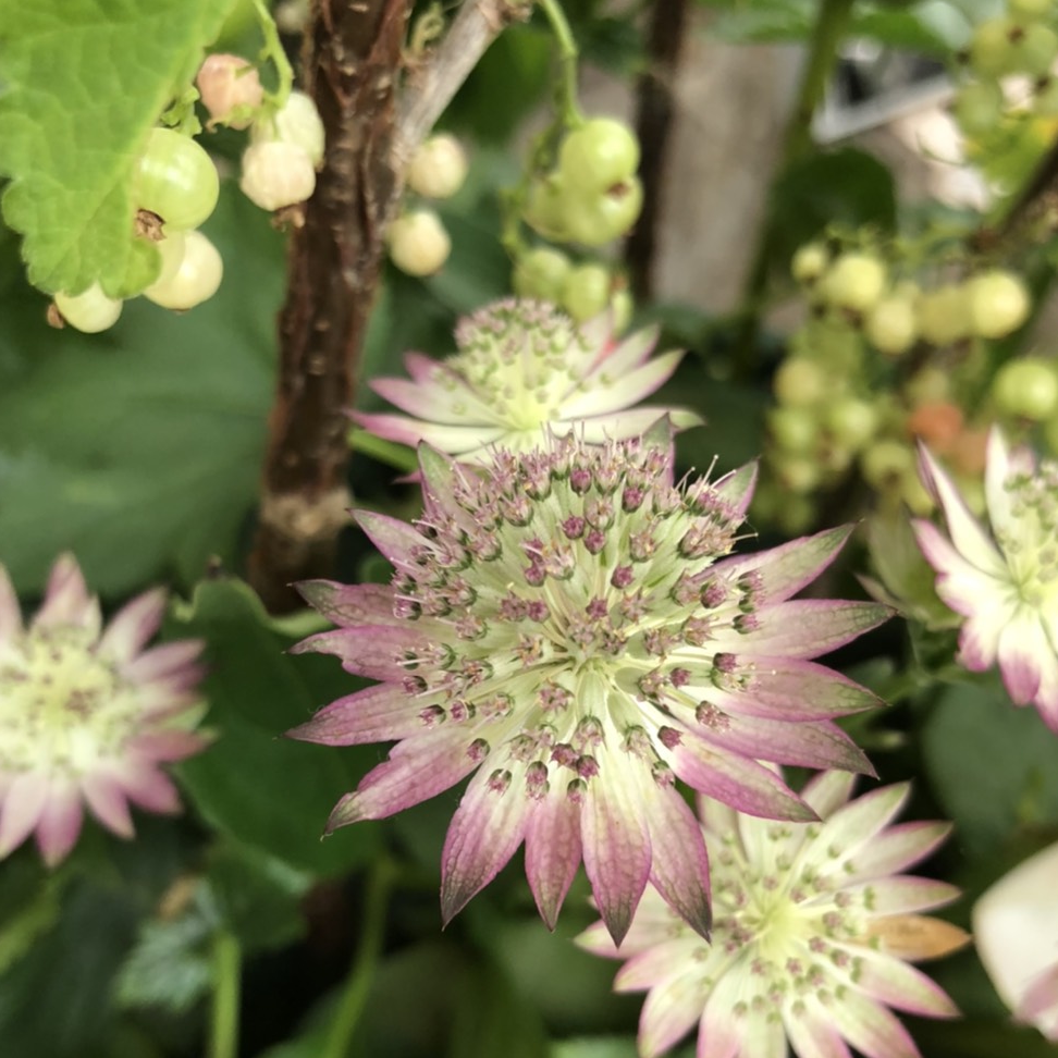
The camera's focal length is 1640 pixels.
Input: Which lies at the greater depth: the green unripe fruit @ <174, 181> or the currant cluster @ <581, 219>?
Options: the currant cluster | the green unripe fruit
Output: the currant cluster
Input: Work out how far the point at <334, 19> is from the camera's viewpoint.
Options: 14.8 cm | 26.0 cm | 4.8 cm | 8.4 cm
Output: 14.8 cm
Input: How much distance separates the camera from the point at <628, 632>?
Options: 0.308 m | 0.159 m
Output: 0.159 m
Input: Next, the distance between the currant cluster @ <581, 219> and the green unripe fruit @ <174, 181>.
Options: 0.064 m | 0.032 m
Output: 0.064 m
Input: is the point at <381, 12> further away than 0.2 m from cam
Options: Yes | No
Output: No
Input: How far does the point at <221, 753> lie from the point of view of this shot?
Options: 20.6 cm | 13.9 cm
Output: 20.6 cm
